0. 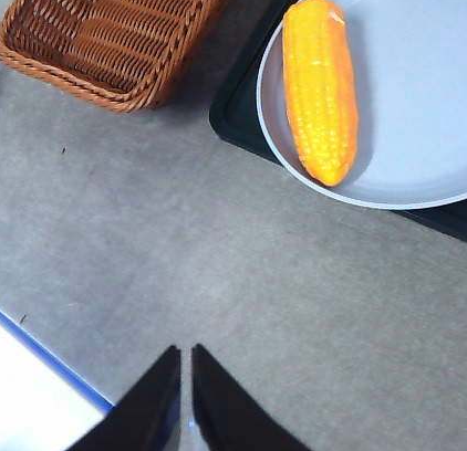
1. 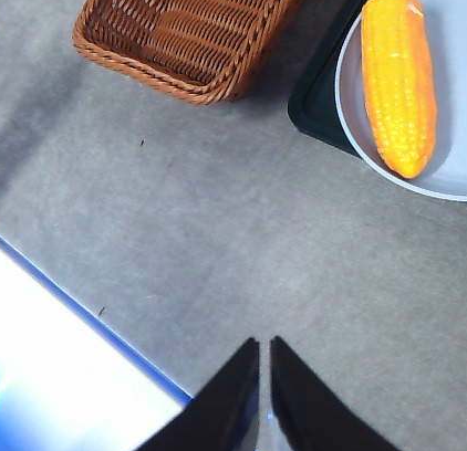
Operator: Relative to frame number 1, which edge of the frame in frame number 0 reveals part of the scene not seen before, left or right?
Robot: Right.
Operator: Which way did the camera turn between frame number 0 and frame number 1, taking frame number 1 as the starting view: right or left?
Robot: Right.
